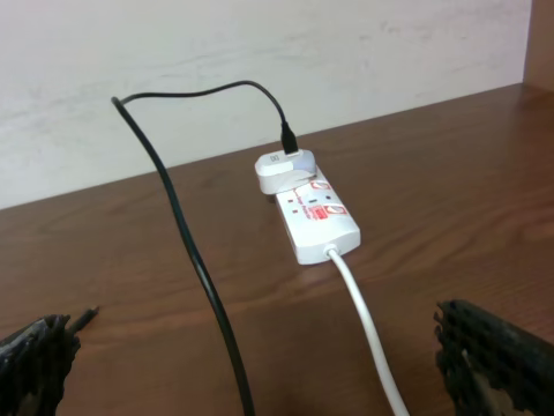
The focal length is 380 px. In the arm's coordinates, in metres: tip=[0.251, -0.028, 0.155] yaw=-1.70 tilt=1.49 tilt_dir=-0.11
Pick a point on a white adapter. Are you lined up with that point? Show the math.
White adapter: pixel (275, 171)
Going straight down, the gripper lands: below the picture
Offset right in the picture: about 0.014 m
Offset up in the picture: about 0.319 m
Picture right, in the arm's axes = (cos(yaw), sin(yaw)) = (cos(-1.70), sin(-1.70)) = (-0.129, -0.992)
Picture up, in the arm's axes = (-sin(yaw), cos(yaw)) = (0.992, -0.129)
Move = offset right * picture right + offset up * picture up = 0.014 * (-0.129, -0.992) + 0.319 * (0.992, -0.129) = (0.315, -0.055) m
New position = tip + move = (0.251, -0.028) + (0.315, -0.055) = (0.566, -0.083) m
Distance to move = sqrt(0.315^2 + (-0.055)^2) = 0.320 m
Lined up (within 0.02 m)? 0.320 >= 0.02, so no
